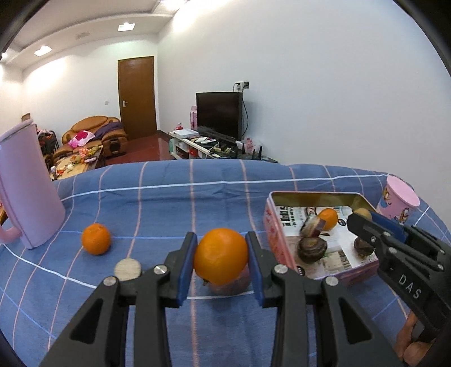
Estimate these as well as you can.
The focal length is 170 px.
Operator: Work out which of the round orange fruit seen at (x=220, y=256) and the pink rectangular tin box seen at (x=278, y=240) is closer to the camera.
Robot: The round orange fruit
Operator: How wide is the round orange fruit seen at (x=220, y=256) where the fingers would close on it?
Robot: 3.3 centimetres
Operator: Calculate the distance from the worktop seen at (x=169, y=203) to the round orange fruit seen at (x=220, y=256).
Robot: 18.8 centimetres
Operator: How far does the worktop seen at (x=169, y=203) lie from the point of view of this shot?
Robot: 26.6 centimetres
